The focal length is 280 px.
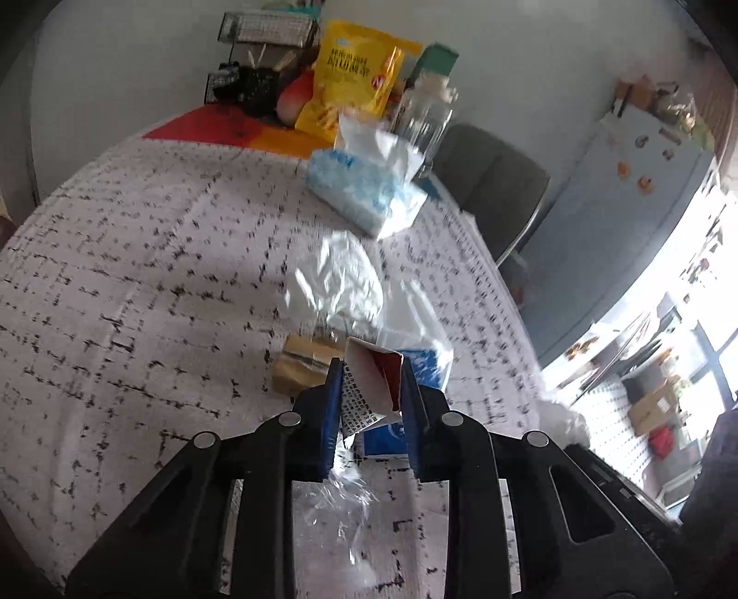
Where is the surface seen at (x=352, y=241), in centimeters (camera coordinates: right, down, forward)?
(-1.1, -3.8, 19.5)

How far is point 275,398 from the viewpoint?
0.169m

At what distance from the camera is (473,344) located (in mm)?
271

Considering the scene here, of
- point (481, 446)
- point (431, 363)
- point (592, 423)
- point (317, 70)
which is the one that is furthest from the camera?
point (592, 423)

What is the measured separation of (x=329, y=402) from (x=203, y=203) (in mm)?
287

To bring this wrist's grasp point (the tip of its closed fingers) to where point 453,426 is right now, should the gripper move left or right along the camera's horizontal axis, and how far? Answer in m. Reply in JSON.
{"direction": "right", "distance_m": 0.026}

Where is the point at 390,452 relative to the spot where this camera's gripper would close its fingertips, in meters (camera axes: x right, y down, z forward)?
(0.014, 0.059, 0.021)

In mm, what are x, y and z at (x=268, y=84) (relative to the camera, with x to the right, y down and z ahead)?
(-251, -533, 539)

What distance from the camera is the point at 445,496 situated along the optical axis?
6.14 inches

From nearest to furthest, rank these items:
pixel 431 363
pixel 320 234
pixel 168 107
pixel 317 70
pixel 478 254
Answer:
pixel 431 363
pixel 320 234
pixel 478 254
pixel 317 70
pixel 168 107

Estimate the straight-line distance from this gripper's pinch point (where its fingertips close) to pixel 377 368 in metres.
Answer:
0.012

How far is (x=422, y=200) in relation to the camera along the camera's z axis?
1.161 feet

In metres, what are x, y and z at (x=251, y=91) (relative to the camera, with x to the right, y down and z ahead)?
(-0.301, -0.528, 0.549)

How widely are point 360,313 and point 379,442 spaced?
0.094 meters

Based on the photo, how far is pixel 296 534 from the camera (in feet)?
0.370

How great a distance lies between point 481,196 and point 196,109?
33.51 inches

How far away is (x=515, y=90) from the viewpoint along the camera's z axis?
70.6cm

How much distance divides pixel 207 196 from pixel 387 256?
0.225 metres

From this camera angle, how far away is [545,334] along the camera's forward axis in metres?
1.032

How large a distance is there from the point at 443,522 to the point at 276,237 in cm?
28.9

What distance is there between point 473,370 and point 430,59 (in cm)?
84.5

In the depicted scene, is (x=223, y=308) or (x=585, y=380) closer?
(x=223, y=308)

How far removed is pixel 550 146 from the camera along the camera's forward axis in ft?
2.792

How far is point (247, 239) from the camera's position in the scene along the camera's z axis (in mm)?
258

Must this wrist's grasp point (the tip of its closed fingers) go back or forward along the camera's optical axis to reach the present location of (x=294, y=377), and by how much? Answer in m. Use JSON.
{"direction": "forward", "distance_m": 0.028}

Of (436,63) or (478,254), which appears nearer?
(478,254)

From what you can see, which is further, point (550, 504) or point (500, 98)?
point (500, 98)
